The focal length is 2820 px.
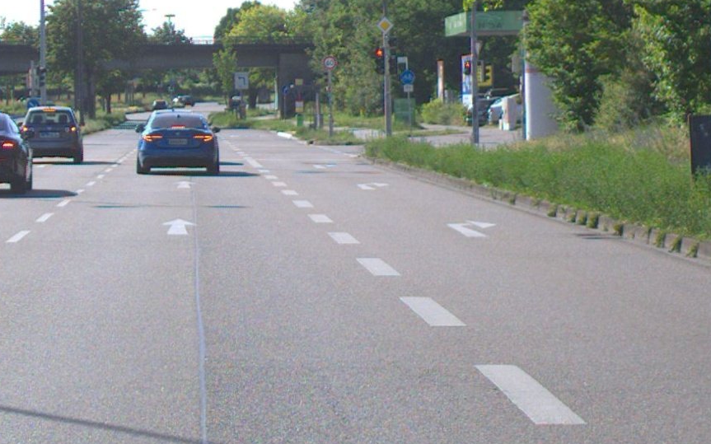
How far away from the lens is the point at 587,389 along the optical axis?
15305 mm

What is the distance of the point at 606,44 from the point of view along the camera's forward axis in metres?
72.8

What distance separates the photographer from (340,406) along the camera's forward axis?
1430 cm

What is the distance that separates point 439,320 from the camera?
19.9 meters

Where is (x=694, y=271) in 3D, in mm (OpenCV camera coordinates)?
(3115, 448, 26183)

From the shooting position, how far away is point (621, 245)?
30799 millimetres

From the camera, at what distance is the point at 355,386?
15.2 metres

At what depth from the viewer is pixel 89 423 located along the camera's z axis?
1329cm

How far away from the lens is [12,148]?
158 feet

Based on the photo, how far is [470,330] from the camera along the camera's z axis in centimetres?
1905
